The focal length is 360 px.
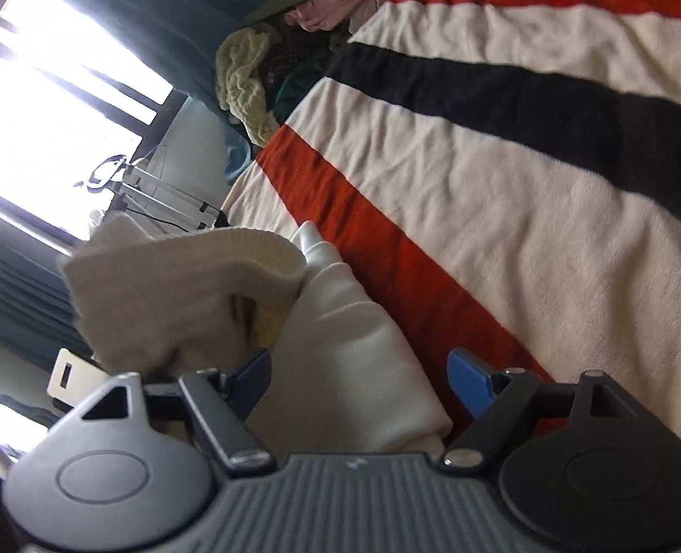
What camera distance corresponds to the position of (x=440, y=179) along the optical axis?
31.2 cm

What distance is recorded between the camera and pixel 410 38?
0.493m

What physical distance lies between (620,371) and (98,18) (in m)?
2.076

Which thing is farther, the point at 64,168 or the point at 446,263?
the point at 64,168

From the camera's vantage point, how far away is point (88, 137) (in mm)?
1562

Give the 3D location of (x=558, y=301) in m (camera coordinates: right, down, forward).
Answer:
(0.122, 0.014, 0.179)

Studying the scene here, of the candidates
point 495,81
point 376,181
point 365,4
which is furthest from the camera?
point 365,4

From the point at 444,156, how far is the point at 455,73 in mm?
144

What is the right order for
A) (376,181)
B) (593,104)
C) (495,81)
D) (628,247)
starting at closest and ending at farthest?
(628,247) < (593,104) < (495,81) < (376,181)

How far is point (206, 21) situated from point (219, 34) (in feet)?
0.330

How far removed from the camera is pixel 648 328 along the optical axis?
5.13 inches

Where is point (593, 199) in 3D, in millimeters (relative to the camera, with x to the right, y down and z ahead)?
(157, -49, 185)

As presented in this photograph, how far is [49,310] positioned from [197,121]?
54.93 inches

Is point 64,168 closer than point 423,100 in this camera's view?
No

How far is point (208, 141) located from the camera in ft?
5.451

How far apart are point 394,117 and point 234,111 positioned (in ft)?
3.937

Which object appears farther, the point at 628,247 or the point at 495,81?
the point at 495,81

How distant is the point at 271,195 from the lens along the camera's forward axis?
609mm

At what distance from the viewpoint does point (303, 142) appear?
0.604 metres

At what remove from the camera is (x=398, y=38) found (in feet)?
1.700

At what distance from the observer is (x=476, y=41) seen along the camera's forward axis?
368mm

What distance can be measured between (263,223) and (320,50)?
975mm

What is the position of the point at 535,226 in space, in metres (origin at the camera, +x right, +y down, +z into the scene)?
(0.127, -0.033, 0.213)
